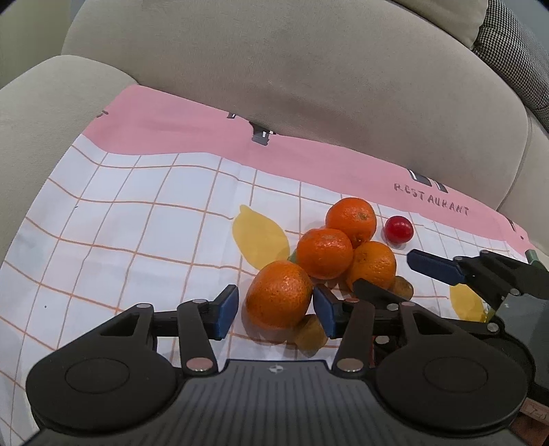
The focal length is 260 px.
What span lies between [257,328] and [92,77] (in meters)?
0.402

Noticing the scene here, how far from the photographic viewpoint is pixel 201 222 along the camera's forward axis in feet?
0.682

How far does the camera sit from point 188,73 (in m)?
0.312

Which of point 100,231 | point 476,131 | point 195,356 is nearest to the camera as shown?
point 195,356

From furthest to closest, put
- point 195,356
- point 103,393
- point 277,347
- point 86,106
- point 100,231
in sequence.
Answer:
point 86,106
point 100,231
point 277,347
point 195,356
point 103,393

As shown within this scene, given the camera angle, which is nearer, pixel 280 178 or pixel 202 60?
pixel 280 178

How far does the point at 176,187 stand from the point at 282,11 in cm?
28.9

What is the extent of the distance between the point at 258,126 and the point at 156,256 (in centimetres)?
24.5

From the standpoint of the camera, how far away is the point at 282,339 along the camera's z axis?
16.7cm

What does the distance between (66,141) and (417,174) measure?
499 millimetres

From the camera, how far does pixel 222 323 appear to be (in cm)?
10.4

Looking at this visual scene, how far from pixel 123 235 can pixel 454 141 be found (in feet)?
1.626

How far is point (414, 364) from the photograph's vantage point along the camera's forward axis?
54mm

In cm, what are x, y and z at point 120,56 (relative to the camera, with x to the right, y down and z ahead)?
(-25.2, -28.0, 28.7)

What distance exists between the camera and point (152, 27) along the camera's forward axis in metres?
0.265

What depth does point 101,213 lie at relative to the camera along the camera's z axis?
0.201m

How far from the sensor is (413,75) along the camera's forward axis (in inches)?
11.87

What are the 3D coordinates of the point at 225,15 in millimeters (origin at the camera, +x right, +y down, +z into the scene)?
(-71, -304, 264)

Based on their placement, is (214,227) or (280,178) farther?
(280,178)

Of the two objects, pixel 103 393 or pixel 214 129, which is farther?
pixel 214 129

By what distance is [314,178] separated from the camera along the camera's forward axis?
283 millimetres

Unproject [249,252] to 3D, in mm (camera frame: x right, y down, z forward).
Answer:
(-21, 18, 201)

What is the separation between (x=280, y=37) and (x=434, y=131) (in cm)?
28.3
